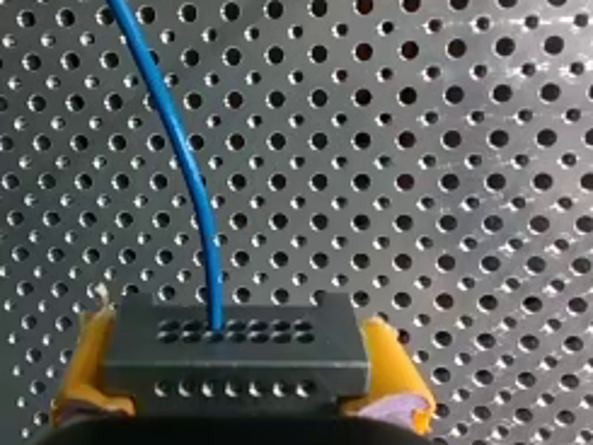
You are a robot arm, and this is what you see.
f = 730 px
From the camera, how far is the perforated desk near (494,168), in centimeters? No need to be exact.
Roughly 35cm from the viewpoint.
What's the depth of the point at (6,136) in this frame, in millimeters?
About 364mm from the camera.
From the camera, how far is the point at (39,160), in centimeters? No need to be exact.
It's about 36cm away.
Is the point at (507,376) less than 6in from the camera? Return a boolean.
False
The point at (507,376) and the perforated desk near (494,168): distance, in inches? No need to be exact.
It comes to 4in.
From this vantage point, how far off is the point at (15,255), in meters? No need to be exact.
I'd say 0.38m.
